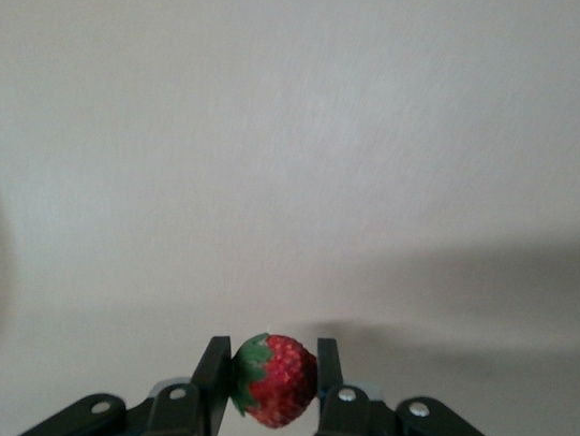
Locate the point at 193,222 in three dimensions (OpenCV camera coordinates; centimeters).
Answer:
(-5.3, 0.3, 23.2)

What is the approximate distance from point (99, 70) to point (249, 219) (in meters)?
0.132

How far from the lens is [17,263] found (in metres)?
0.282

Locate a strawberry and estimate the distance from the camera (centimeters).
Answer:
(272, 379), 14.2 centimeters

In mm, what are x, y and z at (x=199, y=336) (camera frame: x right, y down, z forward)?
(-50, 66, 234)

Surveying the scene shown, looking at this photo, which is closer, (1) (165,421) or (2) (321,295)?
(1) (165,421)

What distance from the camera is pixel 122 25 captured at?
241mm

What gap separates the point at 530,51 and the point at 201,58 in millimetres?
160

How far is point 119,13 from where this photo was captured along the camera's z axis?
0.791ft

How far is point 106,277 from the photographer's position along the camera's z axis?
25.6 centimetres

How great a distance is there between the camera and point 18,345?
0.286 meters

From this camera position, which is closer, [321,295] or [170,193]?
[321,295]

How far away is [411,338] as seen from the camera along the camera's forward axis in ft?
0.635

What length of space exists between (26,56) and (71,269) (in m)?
0.140

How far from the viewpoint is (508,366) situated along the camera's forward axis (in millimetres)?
180

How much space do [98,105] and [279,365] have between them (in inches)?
7.65

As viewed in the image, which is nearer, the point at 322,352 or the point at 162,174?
the point at 322,352

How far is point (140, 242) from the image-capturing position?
245mm
